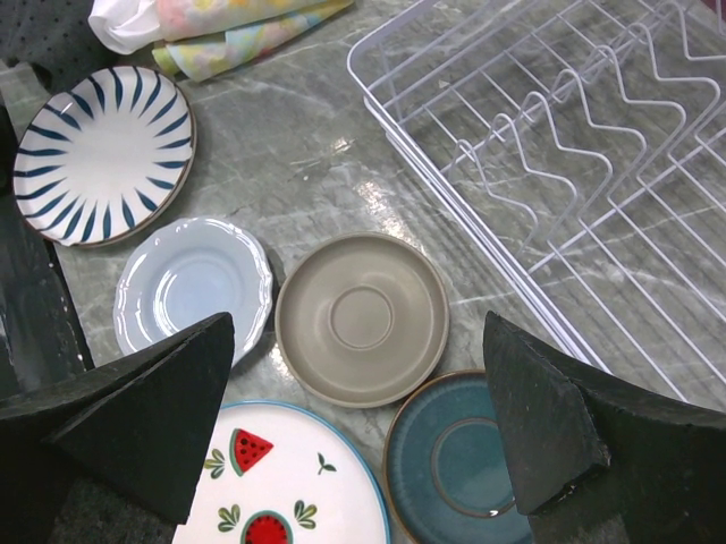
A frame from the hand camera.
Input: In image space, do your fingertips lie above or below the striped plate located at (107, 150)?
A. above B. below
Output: B
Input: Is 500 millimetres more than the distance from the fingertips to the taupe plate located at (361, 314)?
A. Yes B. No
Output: A
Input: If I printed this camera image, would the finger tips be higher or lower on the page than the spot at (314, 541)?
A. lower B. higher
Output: B
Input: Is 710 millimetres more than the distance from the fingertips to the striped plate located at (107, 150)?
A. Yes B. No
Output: A
